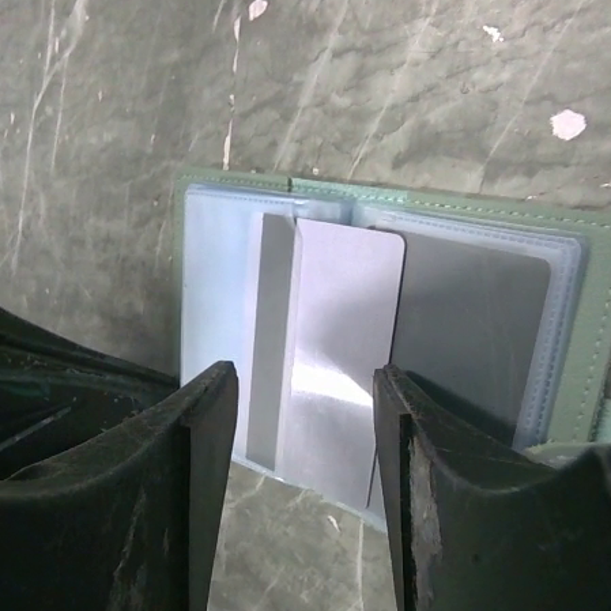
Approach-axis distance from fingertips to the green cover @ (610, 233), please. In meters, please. The green cover @ (610, 233): 0.007 meters.
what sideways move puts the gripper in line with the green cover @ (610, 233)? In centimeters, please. Approximately 6.6 centimeters to the right.
